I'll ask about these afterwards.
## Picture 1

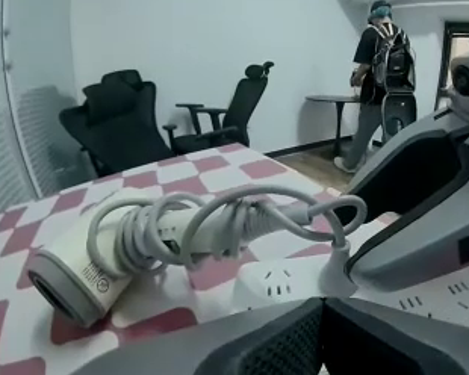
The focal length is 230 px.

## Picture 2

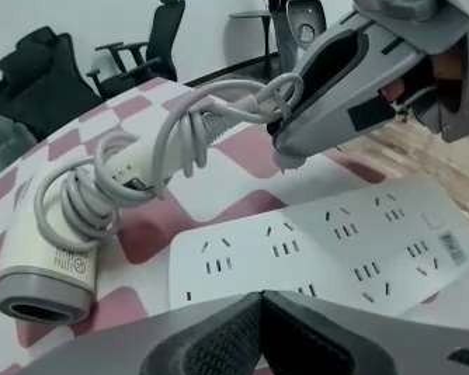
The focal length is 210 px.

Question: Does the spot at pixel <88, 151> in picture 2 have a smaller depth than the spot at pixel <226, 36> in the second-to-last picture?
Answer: yes

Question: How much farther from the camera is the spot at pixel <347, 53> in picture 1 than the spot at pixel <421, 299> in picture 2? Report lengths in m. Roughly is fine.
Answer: 2.4 meters

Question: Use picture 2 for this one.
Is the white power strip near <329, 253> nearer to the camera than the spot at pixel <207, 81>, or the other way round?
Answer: the white power strip near <329, 253>

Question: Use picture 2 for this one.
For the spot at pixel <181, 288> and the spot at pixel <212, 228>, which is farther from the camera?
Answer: the spot at pixel <212, 228>

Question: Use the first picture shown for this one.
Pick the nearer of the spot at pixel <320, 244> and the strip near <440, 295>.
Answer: the strip near <440, 295>

